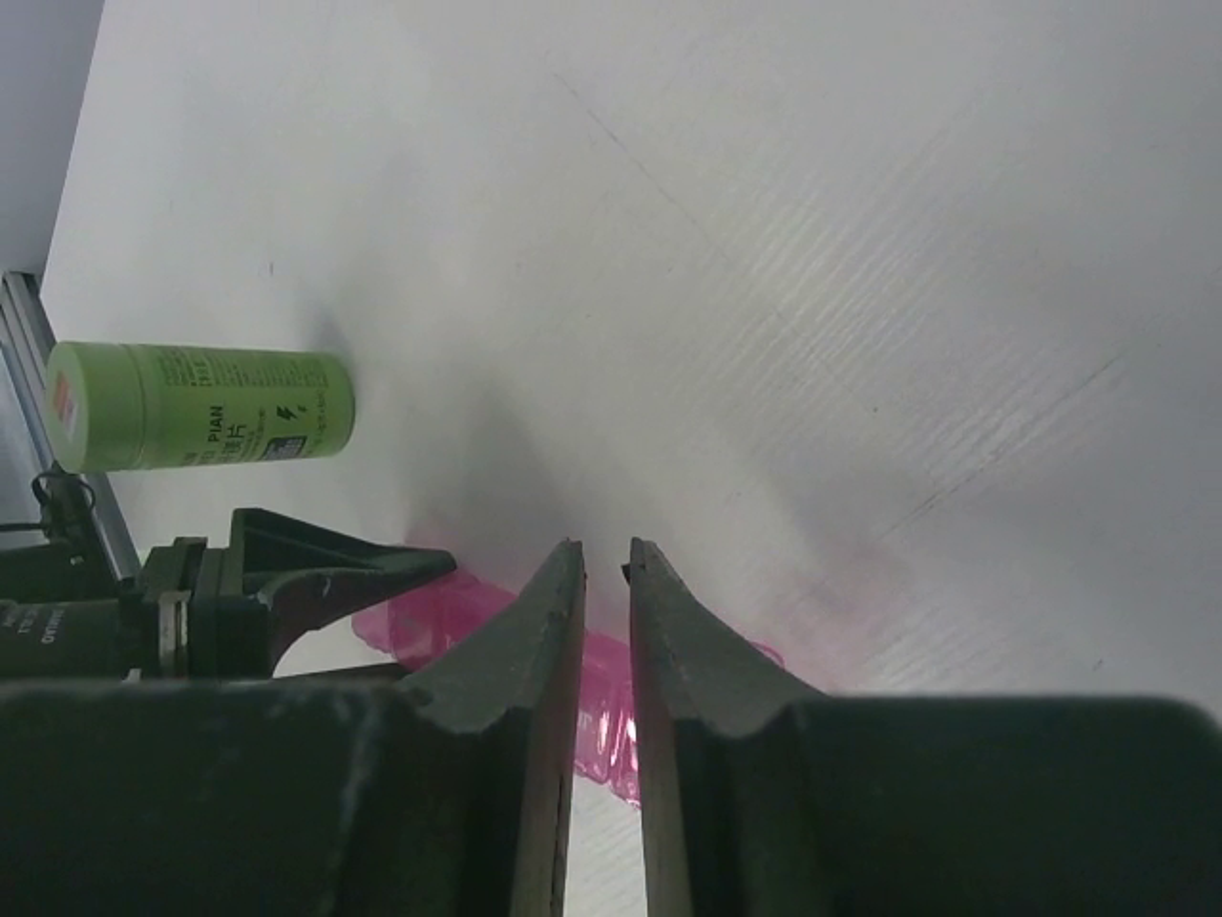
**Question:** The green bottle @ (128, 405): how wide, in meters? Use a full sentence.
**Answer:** In reality, the green bottle @ (128, 405) is 0.047 m wide.

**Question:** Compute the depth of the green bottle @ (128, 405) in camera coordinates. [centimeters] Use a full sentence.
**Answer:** The distance from the camera to the green bottle @ (128, 405) is 27.1 cm.

